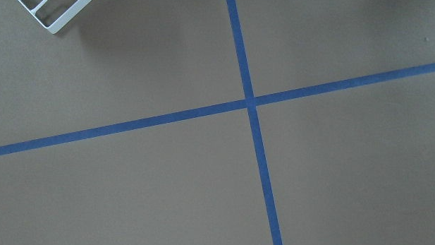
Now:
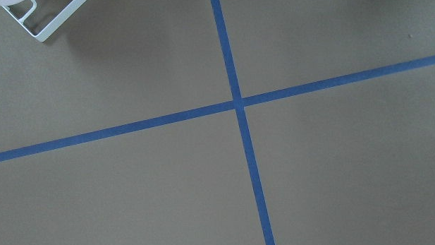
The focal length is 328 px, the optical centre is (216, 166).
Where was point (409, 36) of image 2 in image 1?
[425, 39]
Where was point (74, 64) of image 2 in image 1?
[85, 57]
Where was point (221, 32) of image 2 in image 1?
[235, 30]
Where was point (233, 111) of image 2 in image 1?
[245, 110]
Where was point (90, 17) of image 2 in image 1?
[103, 10]
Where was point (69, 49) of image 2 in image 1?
[80, 42]
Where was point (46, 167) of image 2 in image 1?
[54, 161]
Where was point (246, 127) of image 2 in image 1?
[257, 126]
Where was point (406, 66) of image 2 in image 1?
[421, 69]
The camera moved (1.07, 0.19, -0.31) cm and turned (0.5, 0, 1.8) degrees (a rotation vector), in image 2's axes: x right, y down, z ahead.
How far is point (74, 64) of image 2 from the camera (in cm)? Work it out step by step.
Match in image 1: (85, 57)
Lens distortion: small
With the camera's turn undone = (85, 57) rotated by (-0.5, 0, -1.8) degrees = (82, 64)
Disparity in x = 82 - 74 = 8 px, too small to triangulate
Depth ≈ 37.3 cm
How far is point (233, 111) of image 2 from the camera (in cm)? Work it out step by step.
Match in image 1: (245, 110)
Lens distortion: small
With the camera's turn undone = (245, 110) rotated by (-0.5, 0, -1.8) degrees = (243, 112)
Disparity in x = 243 - 233 = 10 px
Pixels from centre = 243 - 216 = 27 px
Depth = (focal length · move right - pixels from centre · move ahead) / disparity = (328 · 1.07 - 27 · (-0.31)) / 10 = (350.96 - (-8.37)) / 10 = 359.33 / 10 = 35.9 cm
